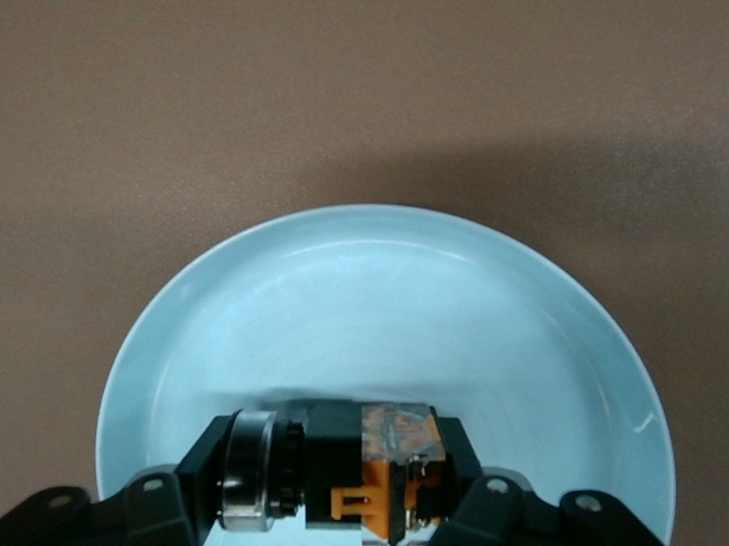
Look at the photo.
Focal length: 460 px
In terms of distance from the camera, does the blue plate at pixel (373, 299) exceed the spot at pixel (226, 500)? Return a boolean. True
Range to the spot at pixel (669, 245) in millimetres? 144 millimeters.
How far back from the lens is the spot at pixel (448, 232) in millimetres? 136 millimeters.
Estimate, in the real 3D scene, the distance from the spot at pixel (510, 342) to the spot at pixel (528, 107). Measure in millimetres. 74 millimeters.
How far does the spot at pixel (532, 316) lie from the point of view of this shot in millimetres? 142 millimeters.
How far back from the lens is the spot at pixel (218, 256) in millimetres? 144 millimeters.
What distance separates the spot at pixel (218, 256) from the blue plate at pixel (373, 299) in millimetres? 51 millimeters.
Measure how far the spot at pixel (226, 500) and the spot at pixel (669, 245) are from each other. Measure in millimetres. 154 millimeters.
